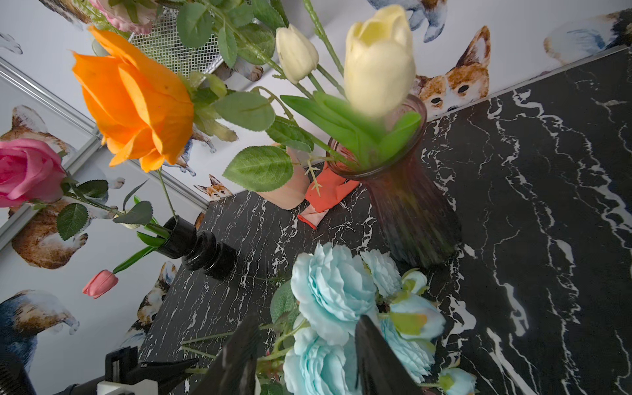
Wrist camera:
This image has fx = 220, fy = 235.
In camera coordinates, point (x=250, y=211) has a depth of 27.8 inches.
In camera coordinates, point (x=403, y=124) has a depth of 6.7 inches.
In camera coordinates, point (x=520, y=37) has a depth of 14.3 inches.
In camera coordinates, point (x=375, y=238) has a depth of 15.5 inches.
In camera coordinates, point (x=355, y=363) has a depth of 6.7 inches.
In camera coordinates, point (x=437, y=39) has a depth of 15.3 inches.
